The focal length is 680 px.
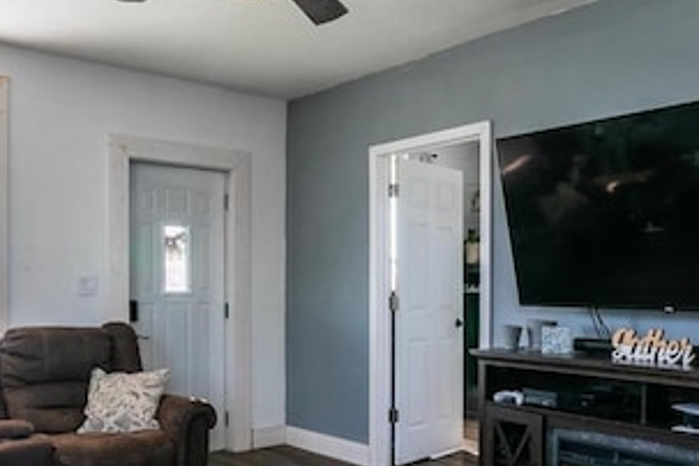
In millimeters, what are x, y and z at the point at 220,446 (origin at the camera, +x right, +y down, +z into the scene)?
(-973, 1601, 4909)

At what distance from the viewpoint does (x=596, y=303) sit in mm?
3313

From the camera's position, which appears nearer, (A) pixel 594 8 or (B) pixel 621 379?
(B) pixel 621 379

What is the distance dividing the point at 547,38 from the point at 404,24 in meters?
0.75

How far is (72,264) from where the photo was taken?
4.18 meters

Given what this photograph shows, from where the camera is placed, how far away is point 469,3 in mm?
3664

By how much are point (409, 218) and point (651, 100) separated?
1750mm

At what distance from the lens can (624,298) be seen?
321 centimetres

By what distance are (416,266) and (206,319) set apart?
5.20 ft

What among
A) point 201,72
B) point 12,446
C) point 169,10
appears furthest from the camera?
point 201,72

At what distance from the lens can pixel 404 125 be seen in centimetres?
457

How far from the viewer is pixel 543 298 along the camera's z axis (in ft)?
11.6

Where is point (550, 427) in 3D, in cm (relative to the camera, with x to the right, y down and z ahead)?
(91, 90, 316)

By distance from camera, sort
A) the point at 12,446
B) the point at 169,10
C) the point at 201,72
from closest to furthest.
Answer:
the point at 12,446 → the point at 169,10 → the point at 201,72

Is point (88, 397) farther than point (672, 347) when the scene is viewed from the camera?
Yes

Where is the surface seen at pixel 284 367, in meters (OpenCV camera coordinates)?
(-0.52, 1.07, 5.25)

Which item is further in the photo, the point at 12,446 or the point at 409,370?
the point at 409,370

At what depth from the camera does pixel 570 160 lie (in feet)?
10.9

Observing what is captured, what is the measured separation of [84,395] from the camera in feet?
12.1

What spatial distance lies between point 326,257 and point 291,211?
1.81ft

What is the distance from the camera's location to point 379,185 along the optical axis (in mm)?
4709

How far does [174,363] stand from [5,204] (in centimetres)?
160

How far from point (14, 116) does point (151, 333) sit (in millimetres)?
1661
